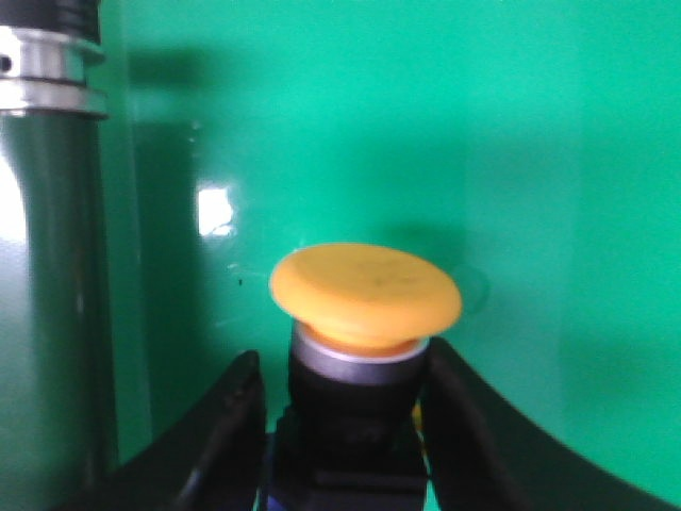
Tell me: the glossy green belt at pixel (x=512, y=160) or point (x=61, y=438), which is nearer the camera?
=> Point (x=61, y=438) is closer.
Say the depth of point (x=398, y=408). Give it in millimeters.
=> The camera is 97 millimeters from point (x=398, y=408).
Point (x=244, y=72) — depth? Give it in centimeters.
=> The depth is 16.6 centimeters.
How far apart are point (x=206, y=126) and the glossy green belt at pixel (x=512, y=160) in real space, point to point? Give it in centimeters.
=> That's roughly 10.1 centimeters.
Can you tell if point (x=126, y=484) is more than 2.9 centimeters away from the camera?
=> yes
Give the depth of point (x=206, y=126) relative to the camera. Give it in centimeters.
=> The camera is 16.6 centimeters from point (x=206, y=126).
